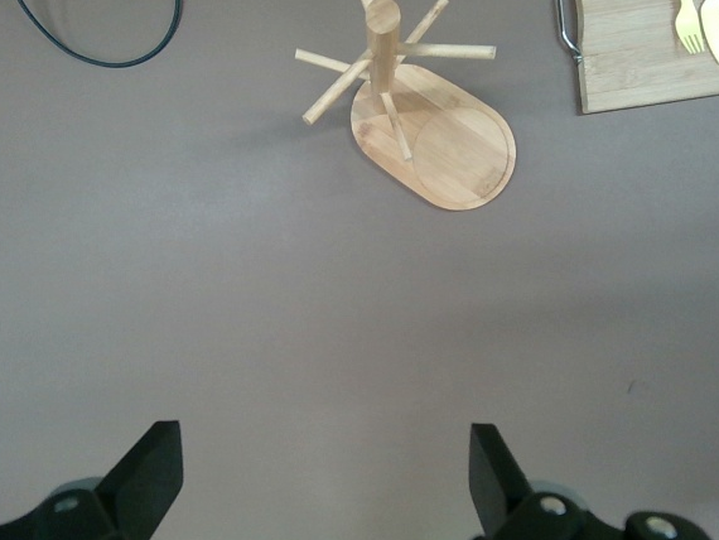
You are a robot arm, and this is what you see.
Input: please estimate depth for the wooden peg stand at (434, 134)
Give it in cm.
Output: 60.8 centimeters.
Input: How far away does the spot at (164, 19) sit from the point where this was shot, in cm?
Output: 61.4 centimeters.
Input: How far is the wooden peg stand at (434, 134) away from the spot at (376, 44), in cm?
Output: 26.3 centimeters.
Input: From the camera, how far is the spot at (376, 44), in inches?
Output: 14.1 inches.
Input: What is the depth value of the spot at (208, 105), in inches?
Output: 24.6 inches.
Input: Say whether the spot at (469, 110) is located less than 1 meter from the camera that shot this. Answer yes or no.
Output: Yes.
